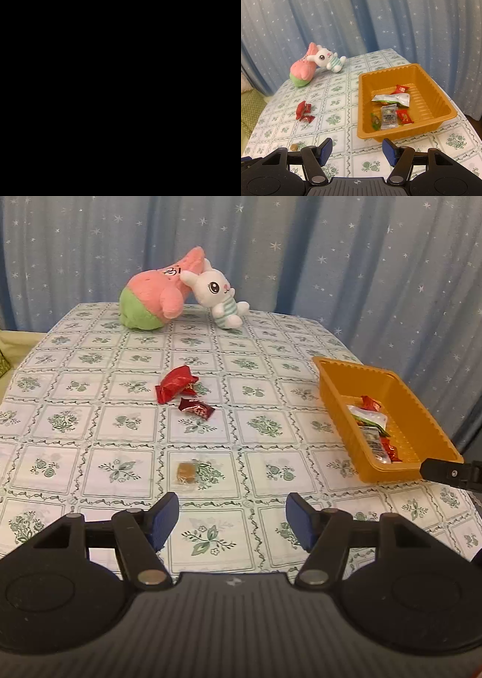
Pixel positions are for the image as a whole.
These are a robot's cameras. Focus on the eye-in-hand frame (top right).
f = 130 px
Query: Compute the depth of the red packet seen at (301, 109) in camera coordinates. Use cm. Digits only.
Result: 44.8
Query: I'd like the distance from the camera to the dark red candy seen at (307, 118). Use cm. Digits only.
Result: 42.7
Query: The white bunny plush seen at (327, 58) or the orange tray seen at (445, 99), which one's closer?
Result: orange tray
